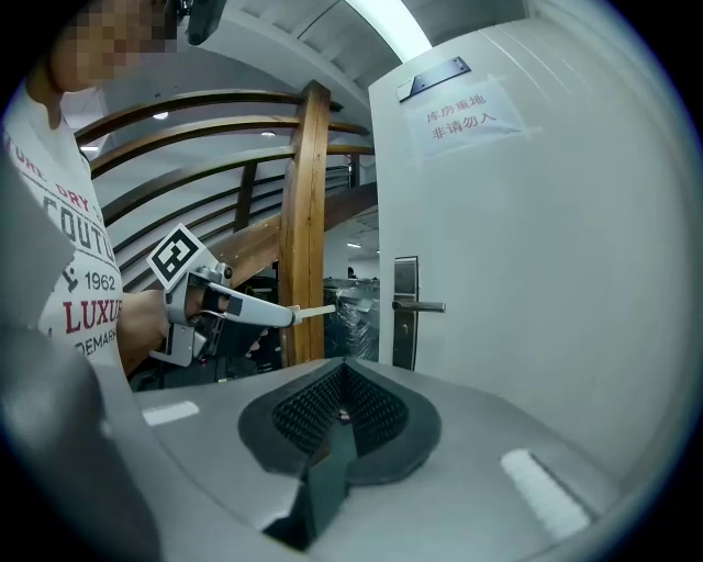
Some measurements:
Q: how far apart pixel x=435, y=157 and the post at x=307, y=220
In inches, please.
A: 21 inches.
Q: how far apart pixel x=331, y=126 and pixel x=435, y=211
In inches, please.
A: 44 inches.
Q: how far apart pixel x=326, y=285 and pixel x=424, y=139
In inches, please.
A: 39 inches.
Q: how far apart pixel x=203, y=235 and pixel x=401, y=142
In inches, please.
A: 81 inches.
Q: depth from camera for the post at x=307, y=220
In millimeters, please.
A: 694 millimeters.
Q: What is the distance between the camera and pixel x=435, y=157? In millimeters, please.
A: 390 millimeters.
